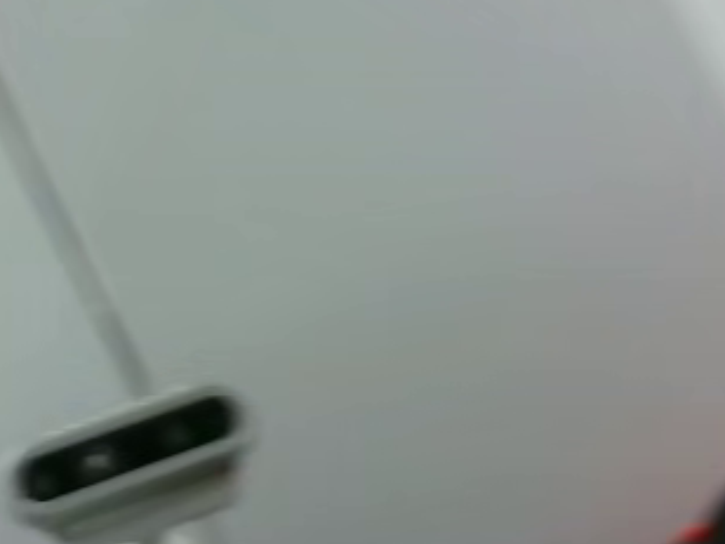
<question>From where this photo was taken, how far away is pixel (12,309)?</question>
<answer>75.7 centimeters.</answer>
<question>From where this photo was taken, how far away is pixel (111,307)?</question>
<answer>76.7 centimeters.</answer>
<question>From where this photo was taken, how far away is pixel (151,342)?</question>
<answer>76.6 centimeters.</answer>
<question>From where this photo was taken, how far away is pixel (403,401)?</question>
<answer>78.5 centimeters.</answer>
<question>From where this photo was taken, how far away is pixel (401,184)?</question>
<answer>81.1 centimeters.</answer>
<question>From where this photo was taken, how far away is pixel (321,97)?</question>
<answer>81.4 centimeters.</answer>
